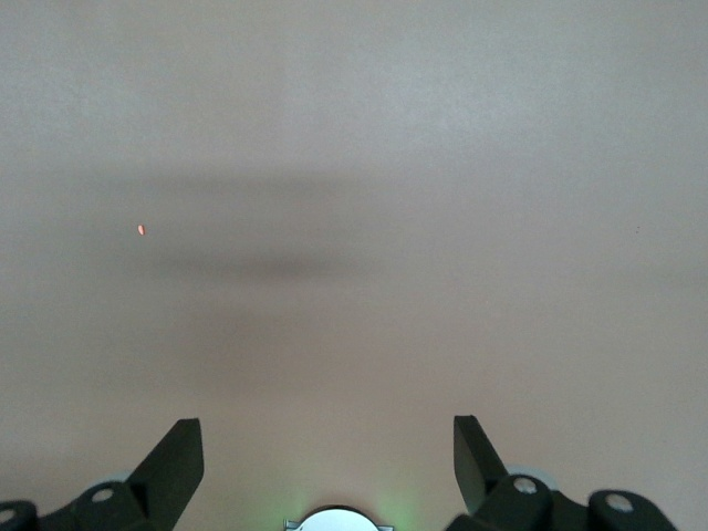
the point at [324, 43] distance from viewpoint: 506 mm
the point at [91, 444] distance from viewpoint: 696 mm
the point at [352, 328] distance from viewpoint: 618 mm
